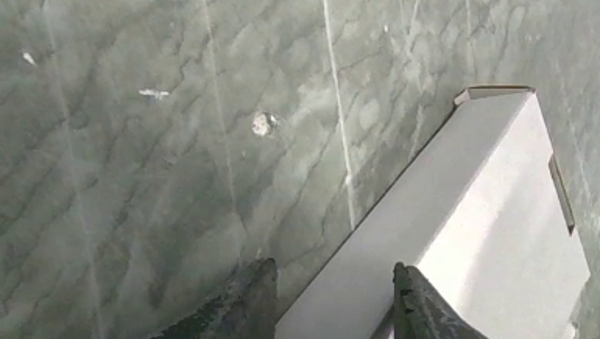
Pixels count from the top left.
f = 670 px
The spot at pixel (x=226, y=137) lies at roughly 146 mm from the camera.
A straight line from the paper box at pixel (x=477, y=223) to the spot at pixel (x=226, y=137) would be 73 mm long.
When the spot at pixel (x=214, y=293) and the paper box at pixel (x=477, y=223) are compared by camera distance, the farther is the paper box at pixel (x=477, y=223).
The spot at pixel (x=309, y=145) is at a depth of 166 mm.
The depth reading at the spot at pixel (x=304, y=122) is 165 mm.
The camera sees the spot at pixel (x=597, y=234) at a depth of 331 mm.
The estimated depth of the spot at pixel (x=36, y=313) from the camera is 115 mm.
